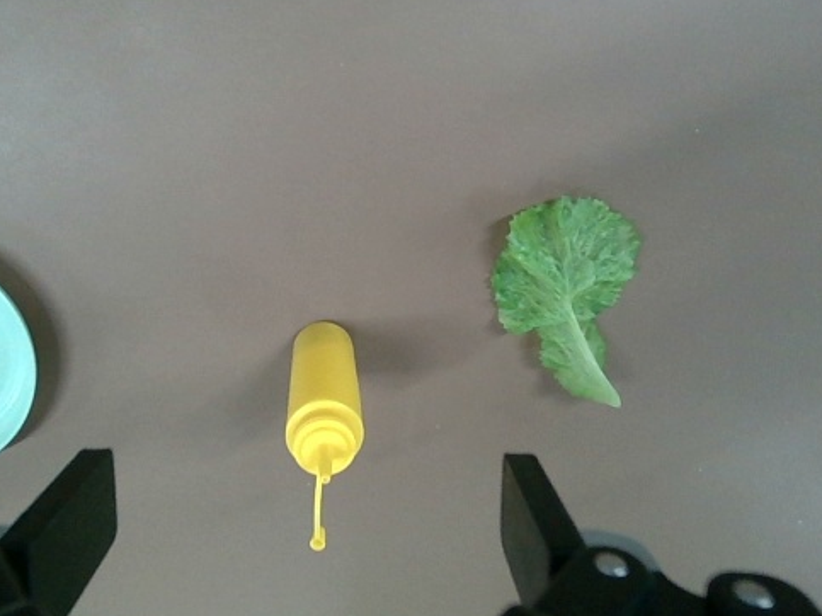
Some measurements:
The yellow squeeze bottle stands 0.155 meters high.
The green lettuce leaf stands 0.036 meters high.
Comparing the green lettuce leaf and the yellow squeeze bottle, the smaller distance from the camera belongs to the yellow squeeze bottle.
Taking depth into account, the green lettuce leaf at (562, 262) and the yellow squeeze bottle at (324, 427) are 0.230 meters apart.
